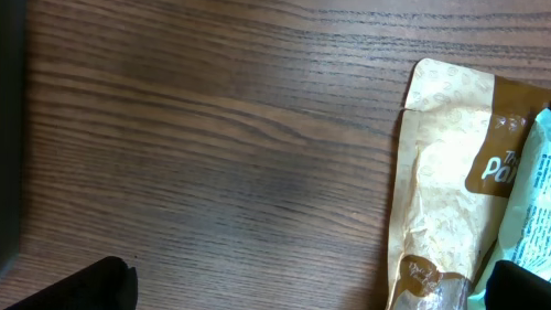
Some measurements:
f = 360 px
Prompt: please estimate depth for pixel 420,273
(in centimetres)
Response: 18.7

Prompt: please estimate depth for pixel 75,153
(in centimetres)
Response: 20.0

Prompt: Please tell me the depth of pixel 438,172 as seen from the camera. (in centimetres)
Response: 18.3

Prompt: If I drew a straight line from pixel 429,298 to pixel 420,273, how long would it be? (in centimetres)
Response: 1.5

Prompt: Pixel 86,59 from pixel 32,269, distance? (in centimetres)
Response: 13.2

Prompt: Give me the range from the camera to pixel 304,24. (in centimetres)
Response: 17.6

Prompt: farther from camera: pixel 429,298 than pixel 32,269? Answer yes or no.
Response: No.

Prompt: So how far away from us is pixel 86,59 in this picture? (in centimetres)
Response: 18.4

